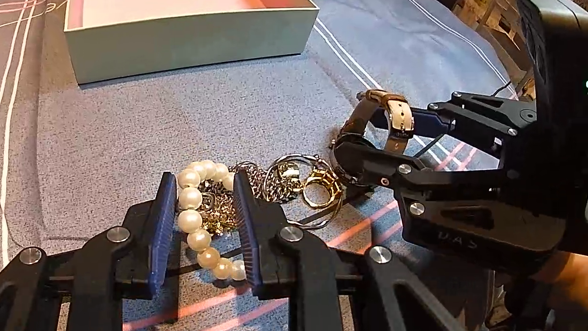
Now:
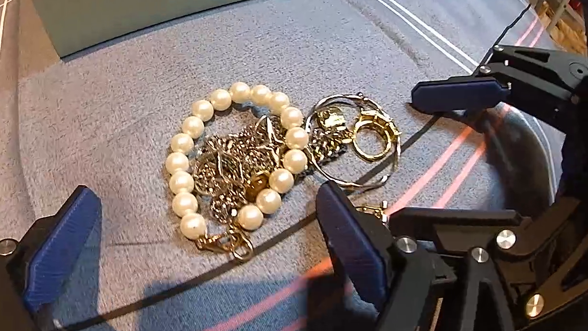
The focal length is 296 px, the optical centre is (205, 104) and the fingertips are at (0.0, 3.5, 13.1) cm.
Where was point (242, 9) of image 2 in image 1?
[235, 69]
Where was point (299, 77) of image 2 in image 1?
[269, 135]
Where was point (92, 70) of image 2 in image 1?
[105, 101]
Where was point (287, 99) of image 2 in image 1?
[256, 152]
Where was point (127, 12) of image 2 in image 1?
[140, 58]
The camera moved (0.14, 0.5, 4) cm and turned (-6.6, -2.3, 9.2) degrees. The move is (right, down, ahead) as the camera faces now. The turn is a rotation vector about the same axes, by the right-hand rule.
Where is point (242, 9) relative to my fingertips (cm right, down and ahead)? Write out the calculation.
Match in image 1: (235, 69)
Lens distortion: too large to triangulate
Depth by eye ≈ 18.7 cm
Right of the camera ≈ 2.5 cm
Down from the camera ≈ -6.2 cm
Offset = (right, down, depth) − fingertips = (2.5, -6.2, 18.7) − (0.0, 3.5, 13.1) = (2.5, -9.7, 5.6) cm
Is that point where the fingertips would close? no
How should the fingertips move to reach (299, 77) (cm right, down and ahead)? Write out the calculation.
Match in image 1: (269, 135)
Lens distortion: too large to triangulate
Depth by eye ≈ 15.0 cm
Right of the camera ≈ 5.0 cm
Down from the camera ≈ -1.4 cm
Offset = (right, down, depth) − fingertips = (5.0, -1.4, 15.0) − (0.0, 3.5, 13.1) = (5.0, -4.9, 1.9) cm
Is that point where the fingertips would close? no
